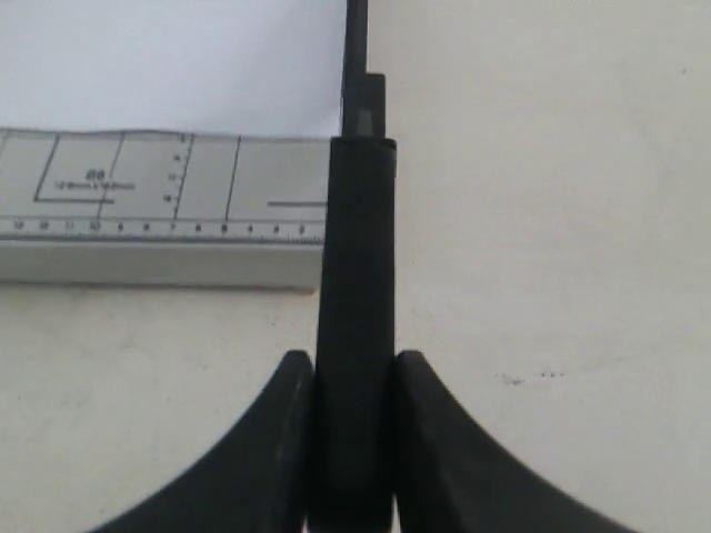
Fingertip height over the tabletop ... 100 mm
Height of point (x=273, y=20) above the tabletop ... 38 mm
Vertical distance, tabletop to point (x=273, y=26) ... 38 mm
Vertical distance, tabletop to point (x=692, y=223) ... 0 mm
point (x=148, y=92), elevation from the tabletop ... 39 mm
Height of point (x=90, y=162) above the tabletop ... 38 mm
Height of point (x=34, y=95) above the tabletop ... 39 mm
